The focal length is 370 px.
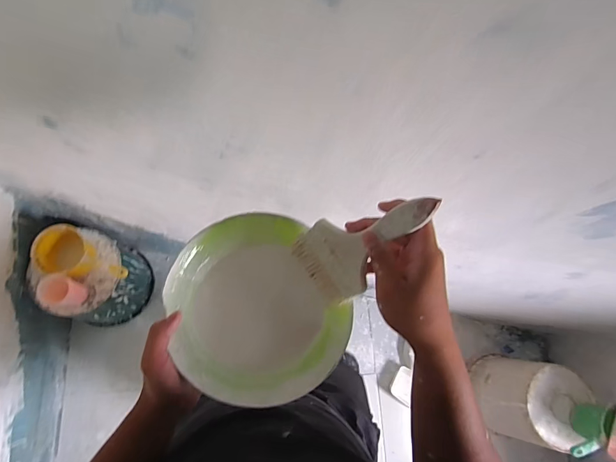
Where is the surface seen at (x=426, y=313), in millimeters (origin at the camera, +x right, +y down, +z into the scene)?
(111, 78, 350)

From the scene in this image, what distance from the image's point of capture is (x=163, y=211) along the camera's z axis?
0.96 m

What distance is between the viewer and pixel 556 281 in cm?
97.4

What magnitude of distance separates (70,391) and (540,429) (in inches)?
68.29

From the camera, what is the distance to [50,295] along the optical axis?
0.99m

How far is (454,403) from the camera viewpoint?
0.36 metres

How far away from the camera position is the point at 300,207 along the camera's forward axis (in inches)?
30.22

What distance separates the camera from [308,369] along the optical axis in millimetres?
425

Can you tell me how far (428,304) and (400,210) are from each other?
94 millimetres

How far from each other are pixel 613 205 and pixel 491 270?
522 mm

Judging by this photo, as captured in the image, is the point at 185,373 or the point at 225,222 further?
the point at 225,222

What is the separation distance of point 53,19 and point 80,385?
142.6cm

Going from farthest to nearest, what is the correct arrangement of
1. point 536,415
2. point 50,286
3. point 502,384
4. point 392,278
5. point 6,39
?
point 502,384, point 536,415, point 50,286, point 6,39, point 392,278

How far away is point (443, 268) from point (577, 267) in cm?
72.4

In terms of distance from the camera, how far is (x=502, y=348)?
1.85 meters

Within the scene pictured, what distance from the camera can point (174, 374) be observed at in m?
0.38

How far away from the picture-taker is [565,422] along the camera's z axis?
4.188ft

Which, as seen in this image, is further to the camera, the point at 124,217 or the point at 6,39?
the point at 124,217

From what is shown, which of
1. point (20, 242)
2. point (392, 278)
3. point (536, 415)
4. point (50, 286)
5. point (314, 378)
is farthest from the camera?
point (536, 415)

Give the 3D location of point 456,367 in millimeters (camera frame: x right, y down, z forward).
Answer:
(142, 131, 359)

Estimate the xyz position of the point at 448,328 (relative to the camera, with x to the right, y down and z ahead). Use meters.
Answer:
(0.136, 0.095, 0.362)

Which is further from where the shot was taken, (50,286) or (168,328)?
(50,286)

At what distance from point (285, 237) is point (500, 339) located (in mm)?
1819
